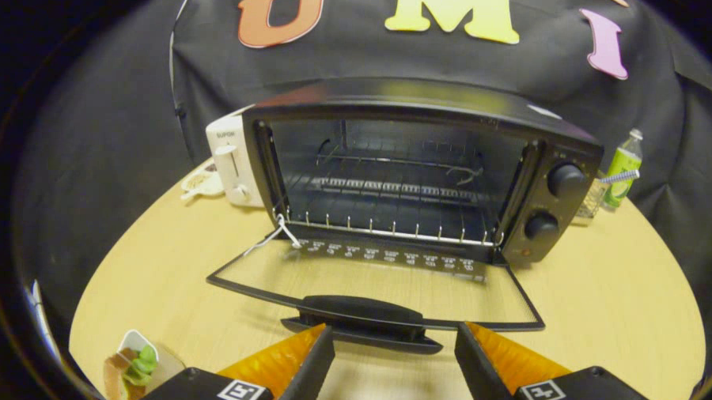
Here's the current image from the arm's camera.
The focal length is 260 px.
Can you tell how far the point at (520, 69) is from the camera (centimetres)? Somewhere near 49.1 centimetres.
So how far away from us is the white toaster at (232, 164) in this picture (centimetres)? About 34.2 centimetres.
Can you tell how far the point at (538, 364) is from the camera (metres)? About 0.067 metres from the camera.
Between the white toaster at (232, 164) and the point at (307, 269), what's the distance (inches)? approx 8.1 inches
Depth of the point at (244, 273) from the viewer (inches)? It's about 11.1 inches away.
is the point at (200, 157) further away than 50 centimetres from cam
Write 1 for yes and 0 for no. 1
